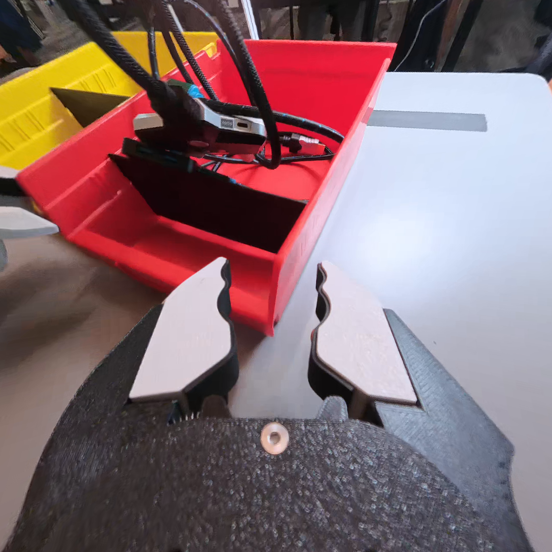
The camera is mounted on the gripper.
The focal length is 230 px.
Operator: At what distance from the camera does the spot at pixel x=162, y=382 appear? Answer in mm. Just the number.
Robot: 64
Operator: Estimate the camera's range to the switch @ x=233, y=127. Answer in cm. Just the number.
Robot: 16.6
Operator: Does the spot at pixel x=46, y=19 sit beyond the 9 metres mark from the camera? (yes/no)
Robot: no
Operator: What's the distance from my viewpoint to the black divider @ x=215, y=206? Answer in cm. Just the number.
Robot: 20.4
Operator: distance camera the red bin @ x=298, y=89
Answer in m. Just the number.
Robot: 0.287
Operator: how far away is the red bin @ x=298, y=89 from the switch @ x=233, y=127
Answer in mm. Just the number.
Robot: 183
